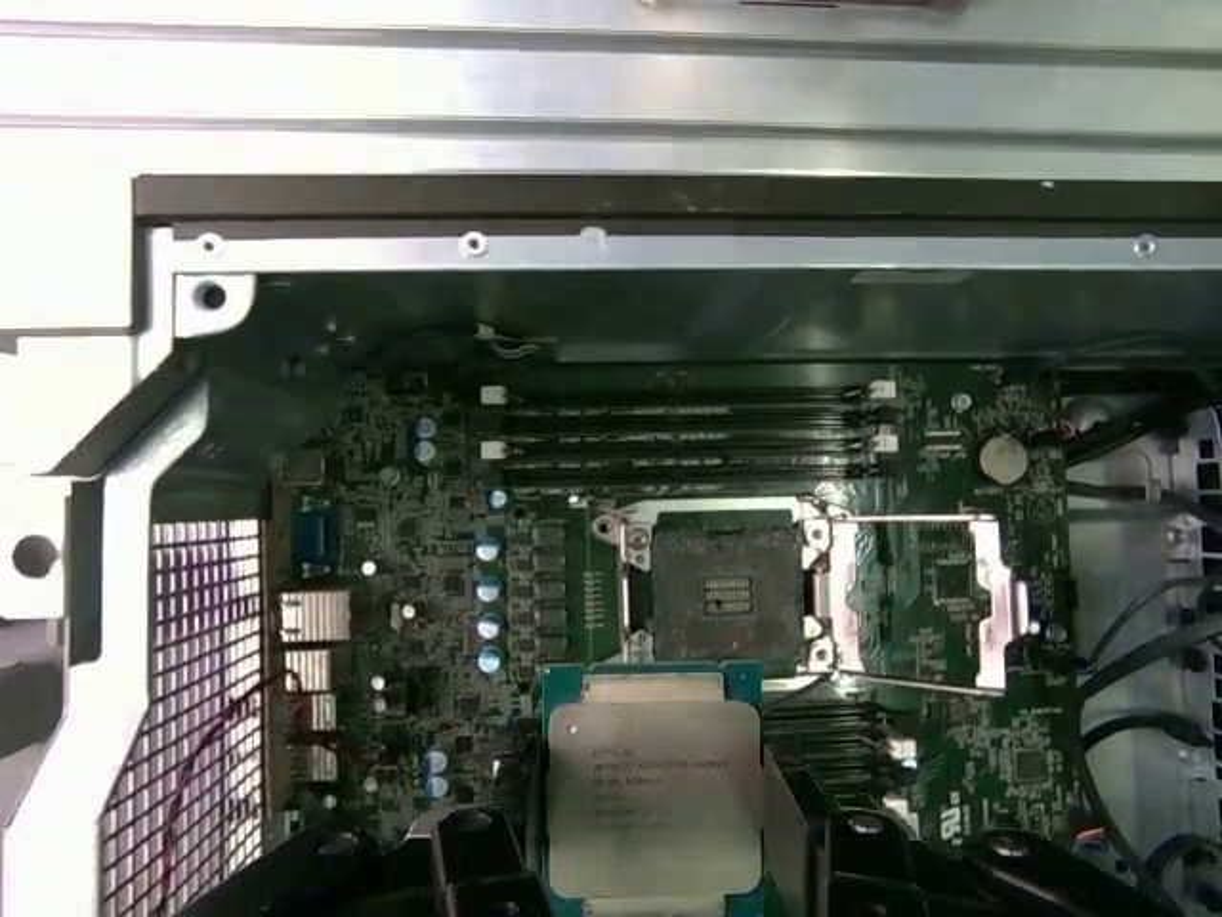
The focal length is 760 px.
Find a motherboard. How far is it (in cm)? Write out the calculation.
Pixel: (403, 575)
Endpoints: (279, 602), (1071, 605)
Size in the image = √((1071 - 279)² + (605 - 602)²) = 792 px
Real size ≈ 30.3 cm
Distance from the camera = focal length · real size / size in the image = 760 · 30.3 / 792 = 29.1 cm
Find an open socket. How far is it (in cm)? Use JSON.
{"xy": [726, 583], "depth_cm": 29.3}
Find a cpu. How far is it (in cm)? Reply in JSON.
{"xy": [650, 774], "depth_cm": 15.0}
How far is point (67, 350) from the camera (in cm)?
14.1
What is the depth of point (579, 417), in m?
0.293
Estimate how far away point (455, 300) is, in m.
0.185
